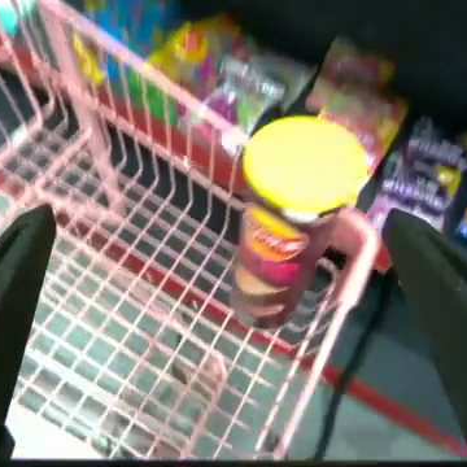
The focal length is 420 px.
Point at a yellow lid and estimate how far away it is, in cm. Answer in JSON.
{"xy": [304, 157], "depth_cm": 25.3}
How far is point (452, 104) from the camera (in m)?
0.682
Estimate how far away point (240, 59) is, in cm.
70.7
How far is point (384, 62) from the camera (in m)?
0.683
